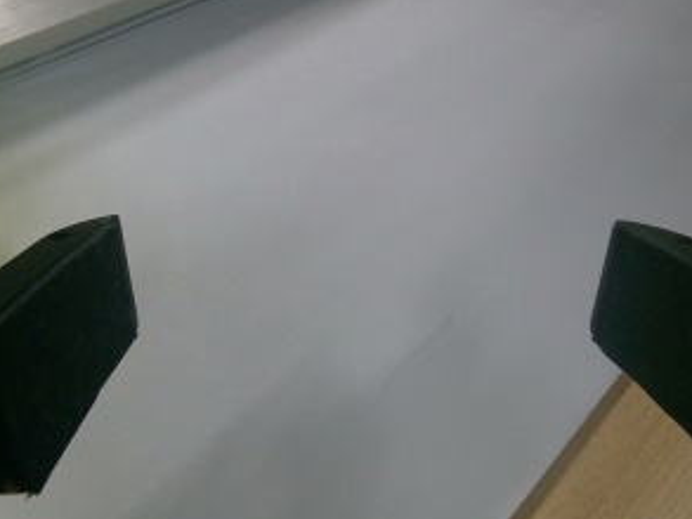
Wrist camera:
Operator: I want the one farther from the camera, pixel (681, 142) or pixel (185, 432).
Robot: pixel (681, 142)
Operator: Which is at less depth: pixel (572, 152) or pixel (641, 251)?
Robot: pixel (641, 251)
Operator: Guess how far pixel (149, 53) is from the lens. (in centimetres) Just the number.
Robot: 23.2
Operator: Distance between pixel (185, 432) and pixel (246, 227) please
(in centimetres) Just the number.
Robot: 7.1
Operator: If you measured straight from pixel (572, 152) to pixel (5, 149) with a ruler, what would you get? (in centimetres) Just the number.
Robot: 22.2
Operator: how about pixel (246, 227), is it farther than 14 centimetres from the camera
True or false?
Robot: true
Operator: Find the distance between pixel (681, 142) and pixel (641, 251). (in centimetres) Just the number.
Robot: 16.2
